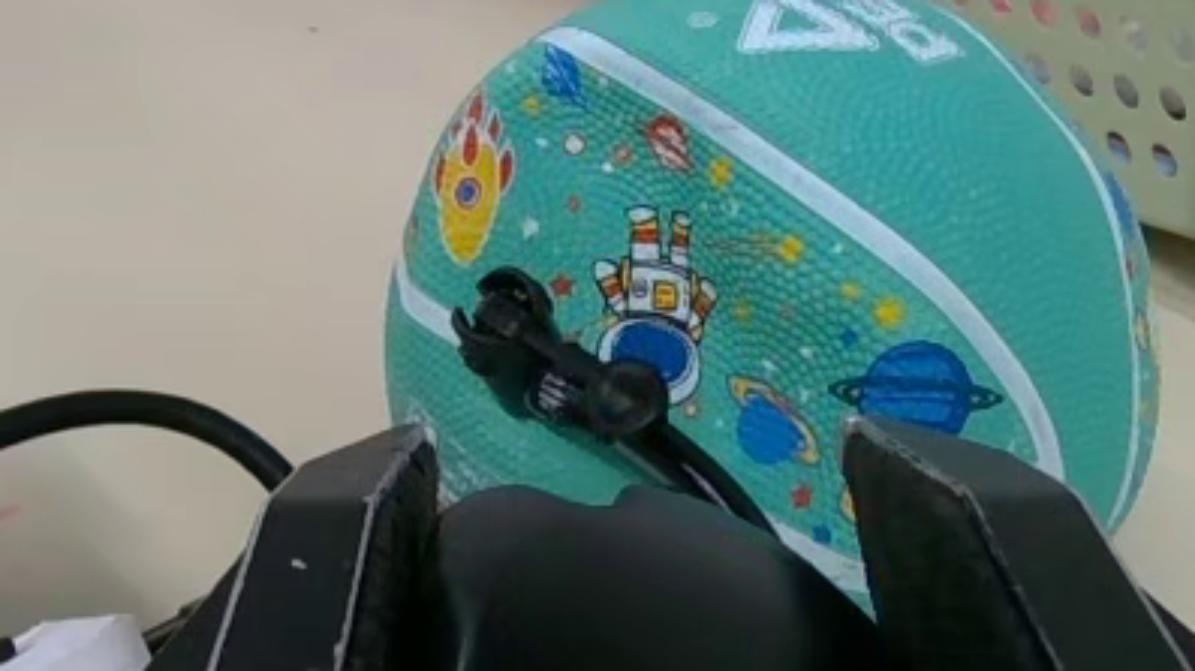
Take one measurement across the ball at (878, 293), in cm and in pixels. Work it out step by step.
Physical size ≈ 15.2 cm
Edges: (423, 186), (1150, 357)
Size in the image = sqrt((1150 - 423)^2 + (357 - 186)^2) = 747 px
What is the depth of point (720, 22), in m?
0.23
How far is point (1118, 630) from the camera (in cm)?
6.4
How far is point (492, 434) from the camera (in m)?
0.24
